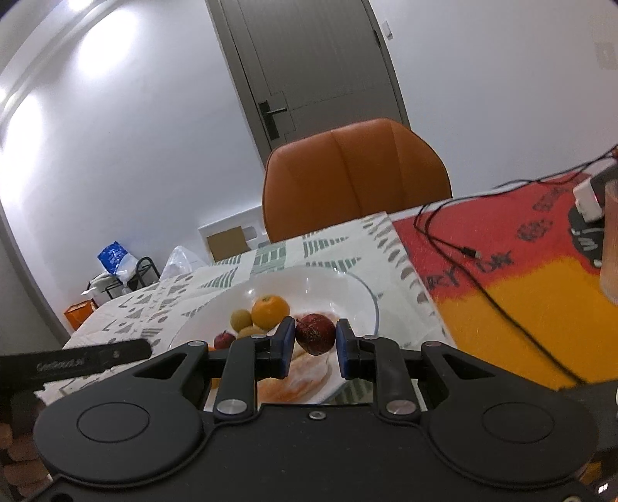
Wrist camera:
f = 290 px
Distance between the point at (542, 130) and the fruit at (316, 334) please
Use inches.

31.7 in

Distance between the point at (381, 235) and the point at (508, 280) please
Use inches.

7.2 in

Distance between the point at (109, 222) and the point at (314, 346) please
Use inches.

84.5 in

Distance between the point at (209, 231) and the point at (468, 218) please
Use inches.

62.1 in

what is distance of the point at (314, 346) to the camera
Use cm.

Depth: 12.5 cm.

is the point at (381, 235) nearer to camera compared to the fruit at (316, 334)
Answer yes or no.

No.

